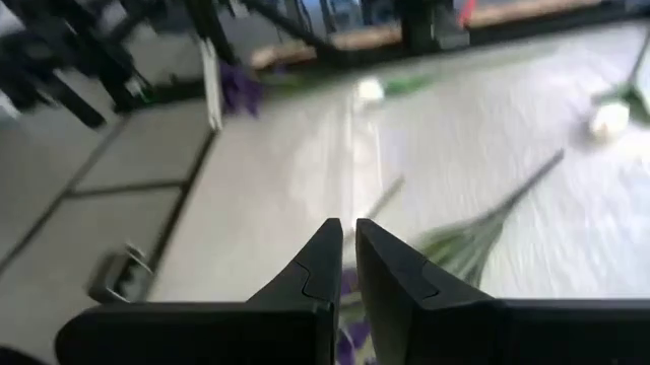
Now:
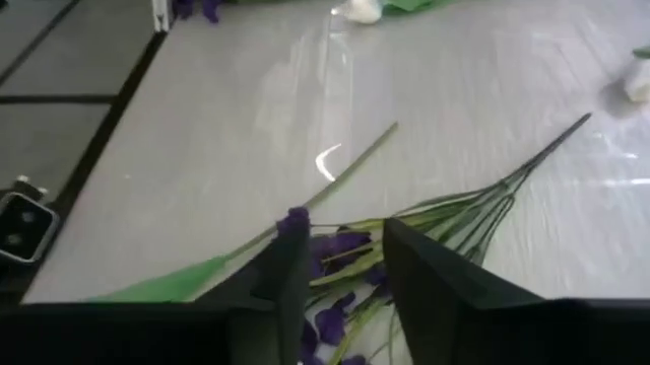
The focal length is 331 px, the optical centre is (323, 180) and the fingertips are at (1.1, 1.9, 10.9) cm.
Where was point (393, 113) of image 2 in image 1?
[400, 169]
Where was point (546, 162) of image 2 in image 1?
[529, 195]
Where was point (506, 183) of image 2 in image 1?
[495, 215]
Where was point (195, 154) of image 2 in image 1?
[249, 218]
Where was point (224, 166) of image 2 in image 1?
[273, 224]
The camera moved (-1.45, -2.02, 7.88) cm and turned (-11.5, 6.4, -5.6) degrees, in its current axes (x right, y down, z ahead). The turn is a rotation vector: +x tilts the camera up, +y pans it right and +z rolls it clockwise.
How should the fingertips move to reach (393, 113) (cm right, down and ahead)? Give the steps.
Same point in image 1: (400, 169)
Lens distortion: small
Without the rotation = (400, 169) rotated by (11.5, -6.4, 5.6) degrees = (367, 108)
Shift in x = 367 - 393 = -26 px
Pixels from centre = 367 - 323 = 44 px
Depth = (focal length * move right - pixels from centre * move ahead) / shift = (331 * (-1.45) - 44 * 7.88) / (-26) = (-479.95 - 346.72) / (-26) = -826.67 / (-26) = 31.8 cm
Right of the camera = (x - centre x) * depth / focal length = (393 - 323) * 31.8 / 331 = 6.7 cm
Down from the camera = (y - centre y) * depth / focal length = (113 - 180) * 31.8 / 331 = -6.4 cm
Offset = (right, down, depth) - fingertips = (6.7, -6.4, 31.8) - (1.1, 1.9, 10.9) = (5.6, -8.3, 20.9) cm
Would closing now pinch that exact spot? no
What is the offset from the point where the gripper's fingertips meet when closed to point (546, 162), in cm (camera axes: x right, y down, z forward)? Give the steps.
Same point in image 1: (529, 195)
Lens distortion: small
Without the rotation = (529, 195) rotated by (11.5, -6.4, 5.6) degrees = (483, 147)
Shift in x = 483 - 546 = -63 px
Pixels from centre = 483 - 323 = 160 px
Depth = (focal length * move right - pixels from centre * move ahead) / shift = (331 * (-1.45) - 160 * 7.88) / (-63) = (-479.95 - 1260.8) / (-63) = -1740.75 / (-63) = 27.6 cm
Right of the camera ≈ 18.9 cm
Down from the camera ≈ -1.5 cm
Offset = (right, down, depth) - fingertips = (18.9, -1.5, 27.6) - (1.1, 1.9, 10.9) = (17.8, -3.4, 16.7) cm
Would closing now pinch that exact spot? no
